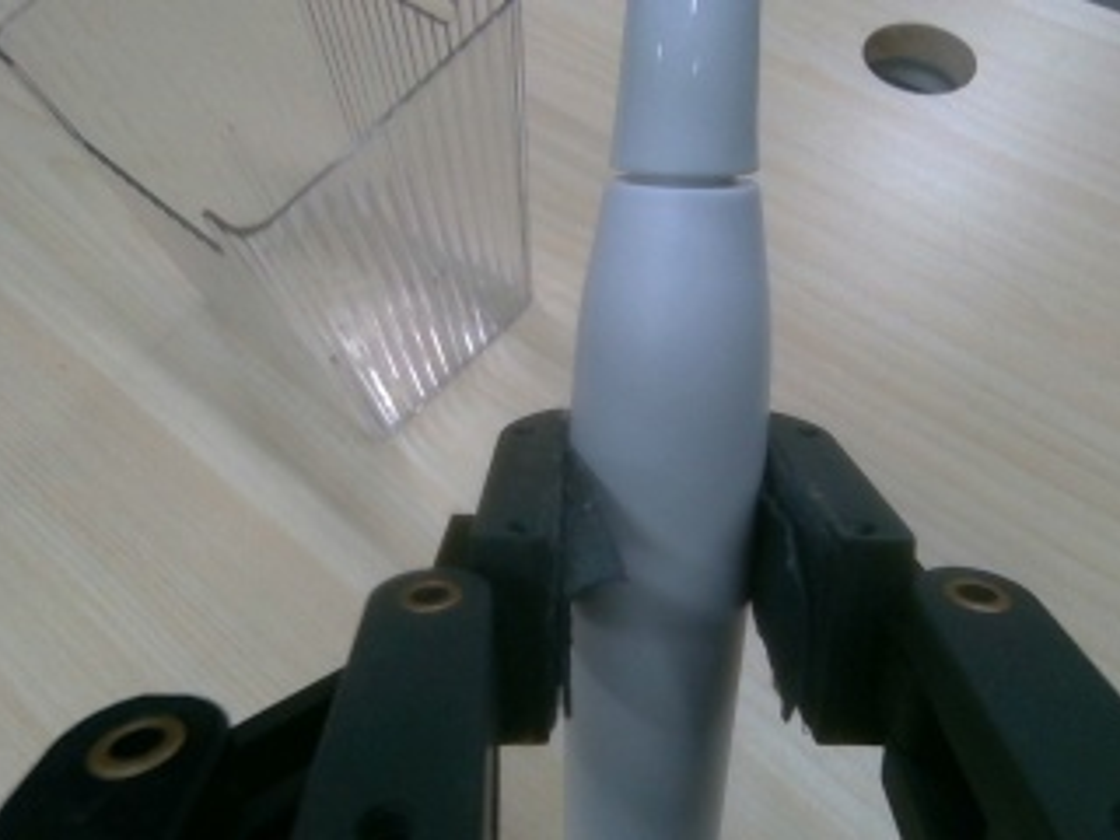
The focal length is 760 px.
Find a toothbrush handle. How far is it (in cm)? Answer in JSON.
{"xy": [670, 376], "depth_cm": 8.3}
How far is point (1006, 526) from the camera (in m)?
0.24
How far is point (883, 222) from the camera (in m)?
0.30
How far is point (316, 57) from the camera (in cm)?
25.8
